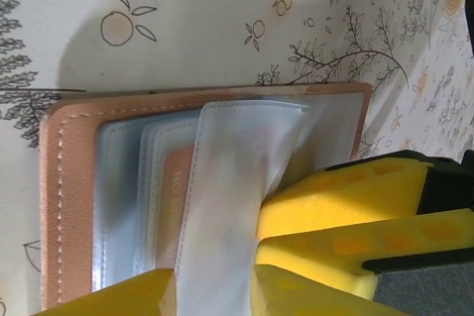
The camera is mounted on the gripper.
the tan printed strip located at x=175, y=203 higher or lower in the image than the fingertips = higher
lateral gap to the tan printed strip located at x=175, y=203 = 0.4 inches left
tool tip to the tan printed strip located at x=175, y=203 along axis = 0.9 inches
